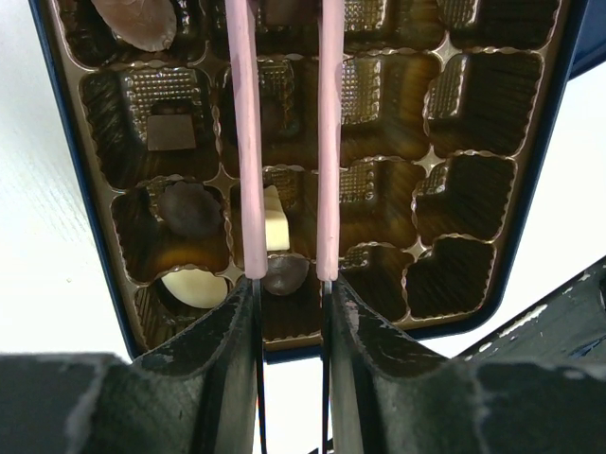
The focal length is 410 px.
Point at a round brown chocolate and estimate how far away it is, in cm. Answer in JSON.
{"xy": [187, 203], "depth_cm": 18.7}
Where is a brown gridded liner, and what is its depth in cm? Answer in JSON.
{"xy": [444, 42], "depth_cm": 15.5}
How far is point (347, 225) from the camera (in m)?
0.219
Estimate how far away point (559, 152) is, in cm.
29.6
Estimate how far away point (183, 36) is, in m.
0.154
